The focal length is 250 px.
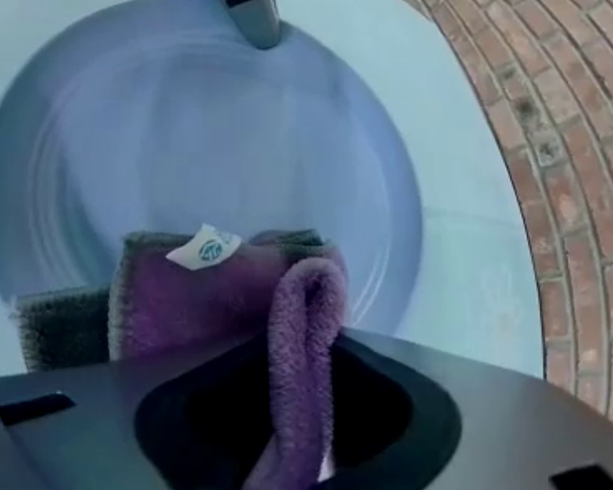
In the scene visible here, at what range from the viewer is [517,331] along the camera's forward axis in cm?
28.6

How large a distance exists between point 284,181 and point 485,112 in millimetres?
520

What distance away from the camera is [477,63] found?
1.320 ft

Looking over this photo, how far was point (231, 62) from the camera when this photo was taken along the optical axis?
14.0cm

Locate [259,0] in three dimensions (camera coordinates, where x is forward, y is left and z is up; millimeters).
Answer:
(103, 28, 140)

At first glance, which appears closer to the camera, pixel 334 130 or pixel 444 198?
pixel 334 130

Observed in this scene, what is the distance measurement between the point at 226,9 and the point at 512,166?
520 millimetres

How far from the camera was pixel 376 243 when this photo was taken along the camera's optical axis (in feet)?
0.554

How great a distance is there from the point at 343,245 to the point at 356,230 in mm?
15

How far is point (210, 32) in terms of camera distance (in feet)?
0.401

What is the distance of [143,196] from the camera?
112 mm

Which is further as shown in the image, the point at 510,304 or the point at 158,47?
the point at 510,304

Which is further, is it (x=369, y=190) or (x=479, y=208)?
(x=479, y=208)

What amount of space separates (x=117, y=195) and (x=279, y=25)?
0.151 metres

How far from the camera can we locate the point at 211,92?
5.30 inches

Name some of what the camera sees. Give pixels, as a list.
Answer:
- purple cloth (289,397)

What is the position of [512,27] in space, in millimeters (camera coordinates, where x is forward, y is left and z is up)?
(312, -440, 433)

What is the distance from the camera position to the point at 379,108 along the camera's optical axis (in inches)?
6.65
